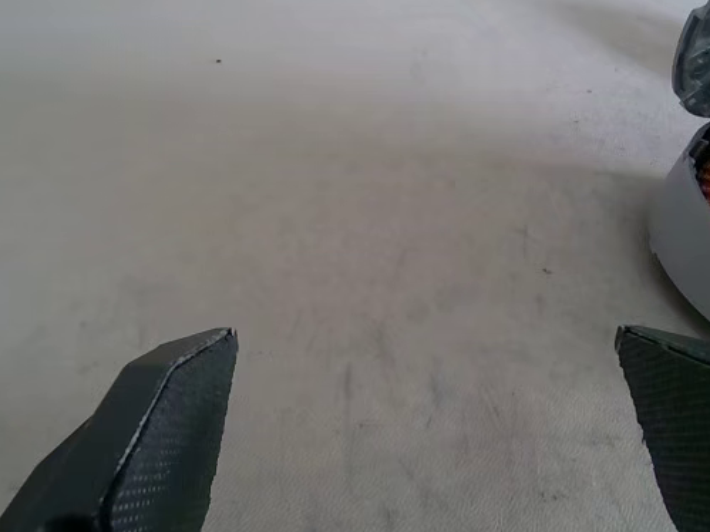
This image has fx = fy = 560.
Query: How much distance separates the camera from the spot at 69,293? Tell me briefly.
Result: Looks like 12.6 cm.
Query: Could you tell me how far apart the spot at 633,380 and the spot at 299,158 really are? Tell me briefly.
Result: Just about 10.7 cm.
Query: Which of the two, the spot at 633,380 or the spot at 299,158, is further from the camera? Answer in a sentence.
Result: The farther one is the spot at 299,158.
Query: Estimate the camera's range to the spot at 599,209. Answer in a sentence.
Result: It's 16.2 cm away.
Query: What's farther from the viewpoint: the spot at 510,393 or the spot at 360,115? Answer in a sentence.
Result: It's the spot at 360,115.
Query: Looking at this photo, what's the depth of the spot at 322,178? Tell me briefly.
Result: 16.0 cm, roughly.
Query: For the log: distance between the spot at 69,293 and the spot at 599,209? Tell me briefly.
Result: Around 14.1 cm, point to point.
